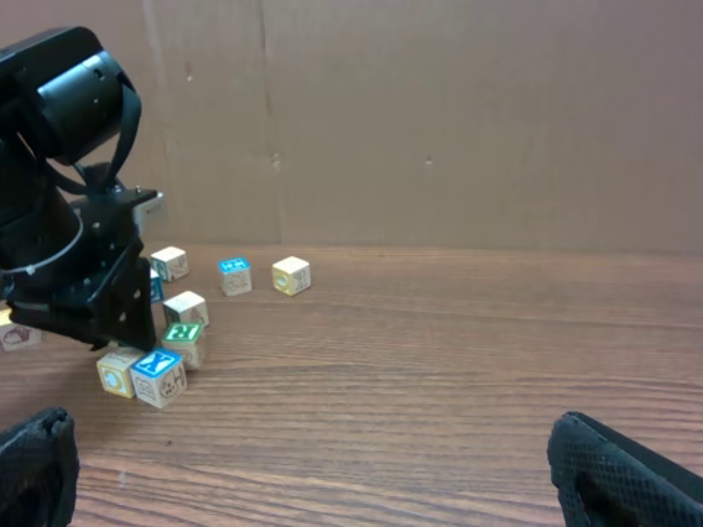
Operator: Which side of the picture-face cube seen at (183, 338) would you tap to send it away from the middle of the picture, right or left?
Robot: Right
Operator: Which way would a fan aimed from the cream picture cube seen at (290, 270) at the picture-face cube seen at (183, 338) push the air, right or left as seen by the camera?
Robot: Left
